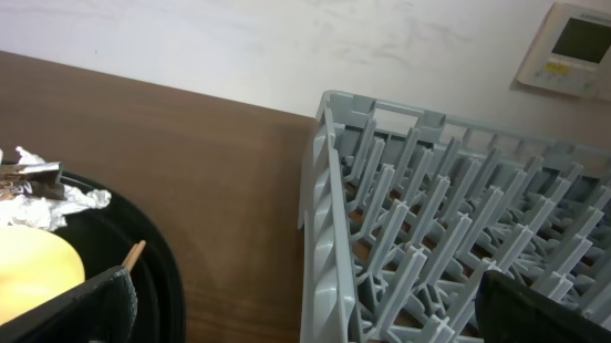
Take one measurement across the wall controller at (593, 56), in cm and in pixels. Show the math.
True span ≈ 12.9 cm
Opposite edges: (584, 97), (604, 13)
Span in pixels = √((604 − 584)² + (97 − 13)²) = 86 px
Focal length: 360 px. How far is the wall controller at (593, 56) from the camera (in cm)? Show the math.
Distance = focal length × true span ÷ span in pixels = 360 × 12.9 ÷ 86 = 54.0 cm
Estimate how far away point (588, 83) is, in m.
0.570
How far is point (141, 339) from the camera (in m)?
0.237
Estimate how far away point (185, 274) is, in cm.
29.4
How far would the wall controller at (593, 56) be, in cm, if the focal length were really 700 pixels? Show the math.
Distance = focal length × true span ÷ span in pixels = 700 × 12.9 ÷ 86 = 105.0 cm
